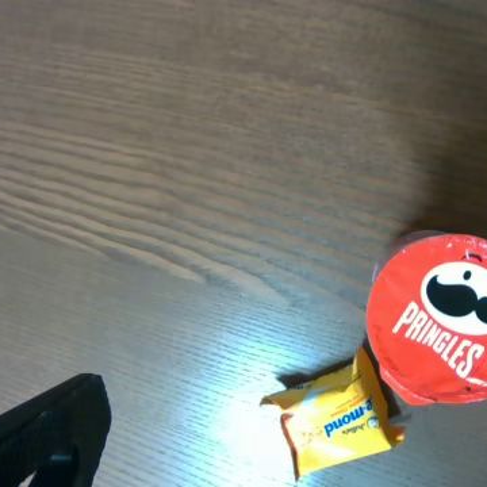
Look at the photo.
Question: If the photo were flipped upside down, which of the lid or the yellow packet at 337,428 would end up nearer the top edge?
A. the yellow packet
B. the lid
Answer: A. the yellow packet

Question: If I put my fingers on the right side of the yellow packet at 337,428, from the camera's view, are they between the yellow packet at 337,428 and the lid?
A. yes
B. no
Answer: A. yes

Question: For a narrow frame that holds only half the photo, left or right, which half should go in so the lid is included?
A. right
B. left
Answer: A. right

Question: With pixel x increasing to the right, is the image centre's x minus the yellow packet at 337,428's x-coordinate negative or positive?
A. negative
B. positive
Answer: A. negative

